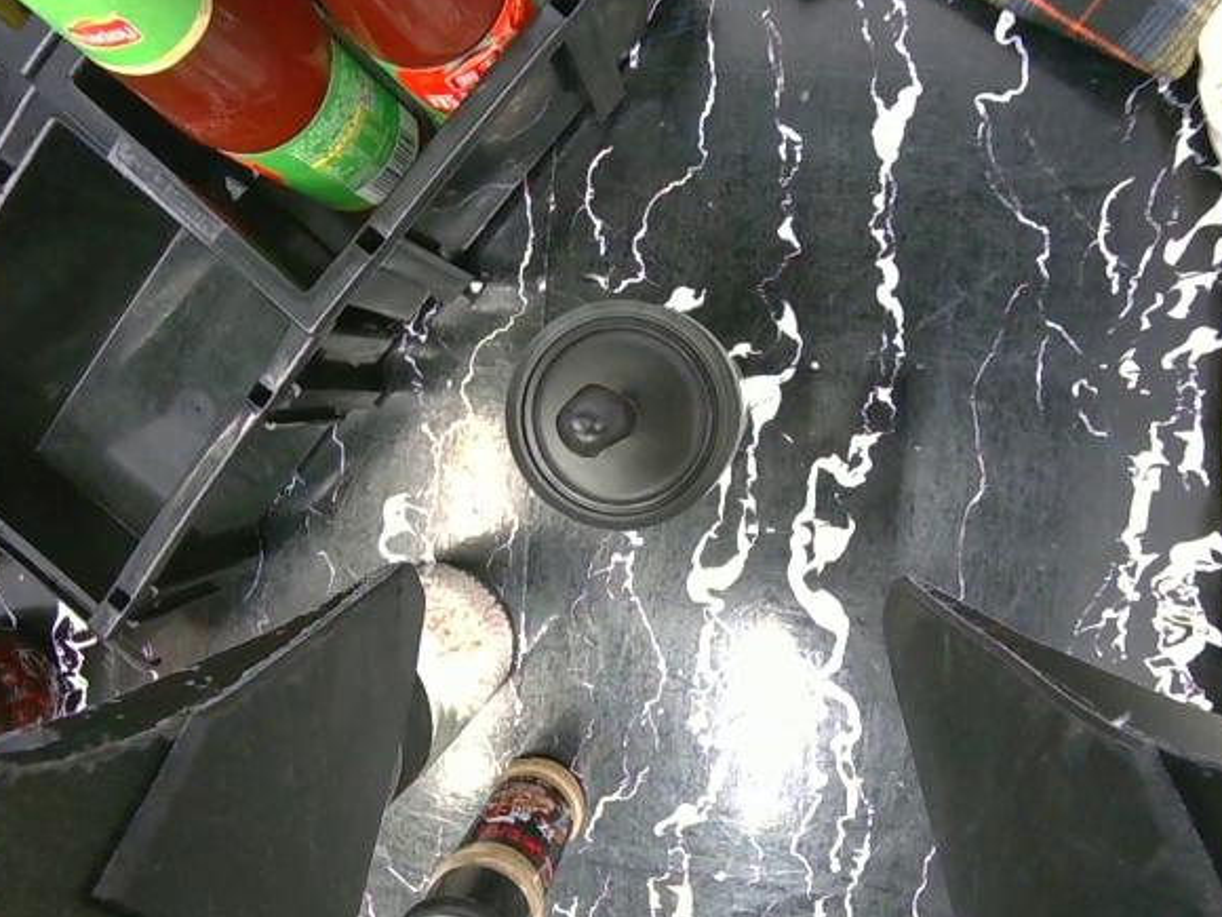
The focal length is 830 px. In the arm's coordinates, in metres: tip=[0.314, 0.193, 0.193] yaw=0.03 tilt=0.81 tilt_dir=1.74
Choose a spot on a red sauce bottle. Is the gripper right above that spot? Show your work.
Red sauce bottle: at (432, 30)
Where the gripper would land: (720, 509)
Gap right in the picture ~ -0.069 m
Gap up in the picture ~ 0.139 m
Picture right, in the arm's axes = (cos(yaw), sin(yaw)) = (cos(0.03), sin(0.03)) = (1.000, 0.030)
Picture up, in the arm's axes = (-sin(yaw), cos(yaw)) = (-0.030, 1.000)
Move = gap right * picture right + gap up * picture up = -0.069 * (1.000, 0.030) + 0.139 * (-0.030, 1.000) = (-0.073, 0.137) m
New position = tip + move = (0.314, 0.193) + (-0.073, 0.137) = (0.241, 0.330) m
Length of the move = sqrt((-0.073)**2 + 0.137**2) = 0.155 m
Lined up (within 0.02 m)? 0.155 >= 0.02, so no
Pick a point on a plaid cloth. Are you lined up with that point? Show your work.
Plaid cloth: at (1145, 20)
Where the gripper would land: (720, 509)
Gap right in the picture ~ 0.140 m
Gap up in the picture ~ 0.161 m
Picture right, in the arm's axes = (cos(yaw), sin(yaw)) = (cos(0.03), sin(0.03)) = (1.000, 0.030)
Picture up, in the arm's axes = (-sin(yaw), cos(yaw)) = (-0.030, 1.000)
Move = gap right * picture right + gap up * picture up = 0.140 * (1.000, 0.030) + 0.161 * (-0.030, 1.000) = (0.135, 0.165) m
New position = tip + move = (0.314, 0.193) + (0.135, 0.165) = (0.449, 0.358) m
Length of the move = sqrt(0.135**2 + 0.165**2) = 0.213 m
Lined up (within 0.02 m)? 0.213 >= 0.02, so no
